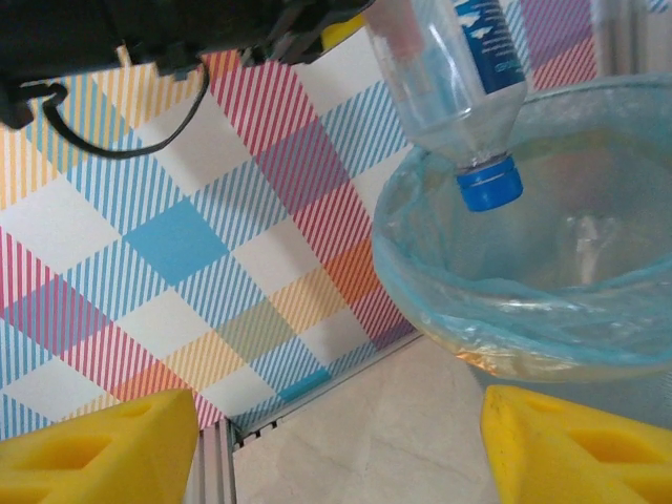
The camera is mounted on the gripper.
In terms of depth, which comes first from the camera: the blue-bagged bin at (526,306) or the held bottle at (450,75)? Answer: The held bottle.
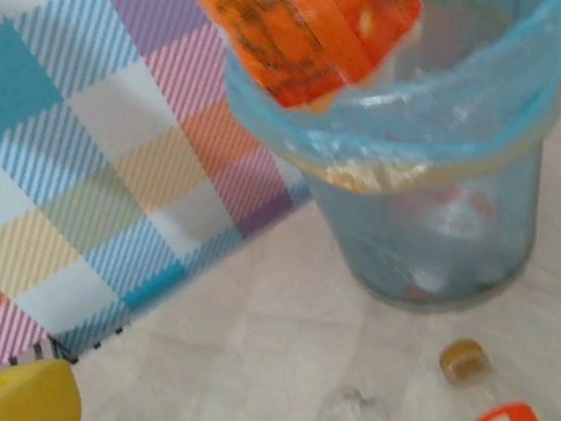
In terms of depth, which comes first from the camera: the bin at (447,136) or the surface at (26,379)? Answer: The surface at (26,379).
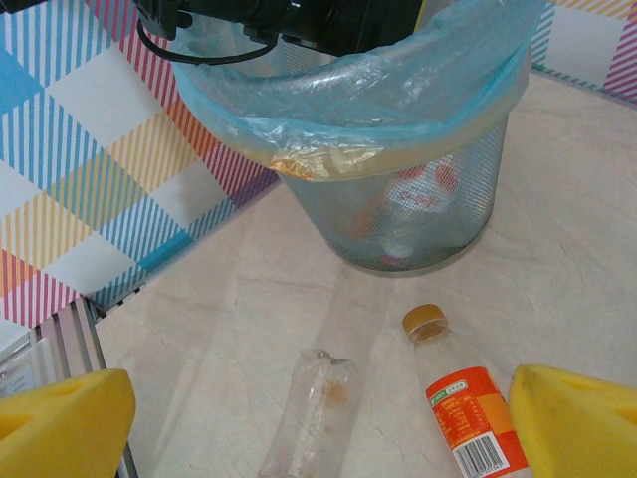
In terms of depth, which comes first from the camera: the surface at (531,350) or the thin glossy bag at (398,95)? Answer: The thin glossy bag at (398,95).
